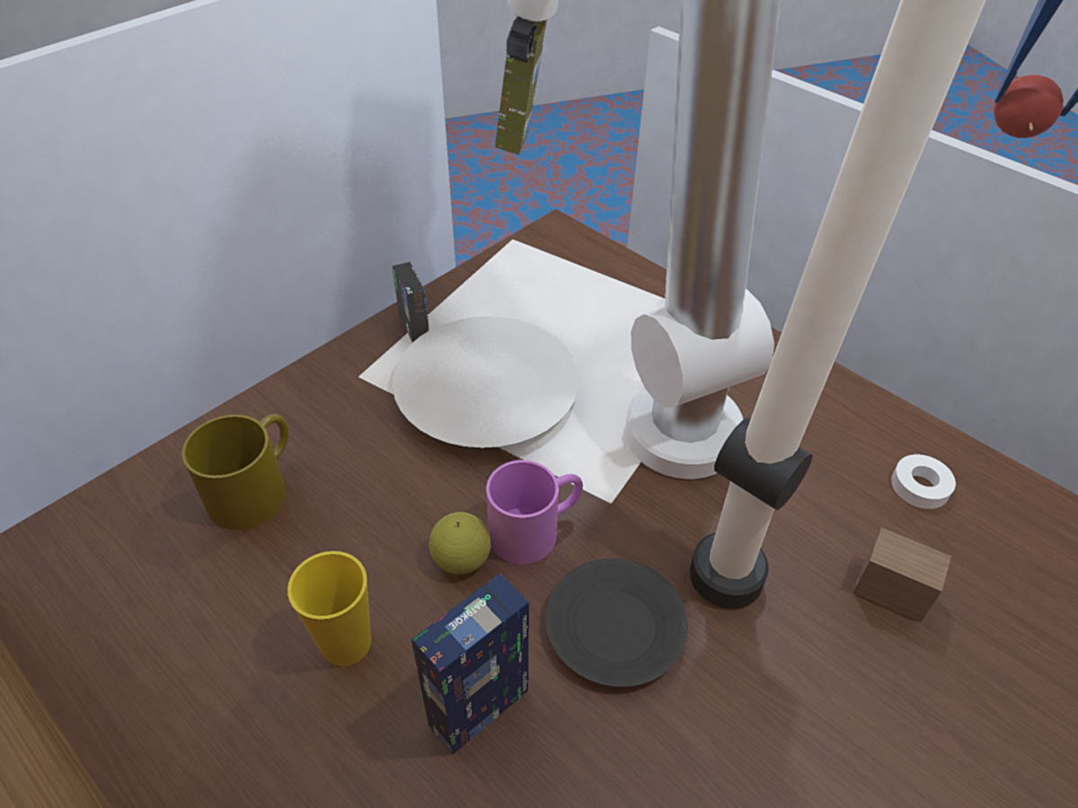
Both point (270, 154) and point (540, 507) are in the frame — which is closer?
point (540, 507)

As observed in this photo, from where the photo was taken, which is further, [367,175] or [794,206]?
[367,175]

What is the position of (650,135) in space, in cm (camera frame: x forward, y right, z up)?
(145.8, 19.4, 46.6)

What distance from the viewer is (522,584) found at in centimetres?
89.7

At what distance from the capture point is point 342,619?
755 mm

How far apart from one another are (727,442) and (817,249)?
0.668 ft

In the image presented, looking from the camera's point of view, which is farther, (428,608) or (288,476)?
(288,476)

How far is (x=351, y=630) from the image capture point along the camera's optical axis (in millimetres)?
780

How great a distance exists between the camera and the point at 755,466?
740 mm

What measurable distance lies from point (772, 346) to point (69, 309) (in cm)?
93.6

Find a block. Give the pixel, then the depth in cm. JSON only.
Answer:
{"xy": [902, 575], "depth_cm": 84.2}

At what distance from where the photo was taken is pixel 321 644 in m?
0.794

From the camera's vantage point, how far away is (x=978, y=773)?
76.8cm

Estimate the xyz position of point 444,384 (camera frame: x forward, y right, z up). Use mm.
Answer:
(1096, -123, 25)

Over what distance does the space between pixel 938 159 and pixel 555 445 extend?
0.646m

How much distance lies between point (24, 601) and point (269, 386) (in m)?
0.367

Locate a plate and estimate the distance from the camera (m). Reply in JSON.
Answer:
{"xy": [616, 622], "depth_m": 0.864}

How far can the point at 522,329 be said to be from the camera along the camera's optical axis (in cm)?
115.0

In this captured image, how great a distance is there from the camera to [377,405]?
107.5 cm
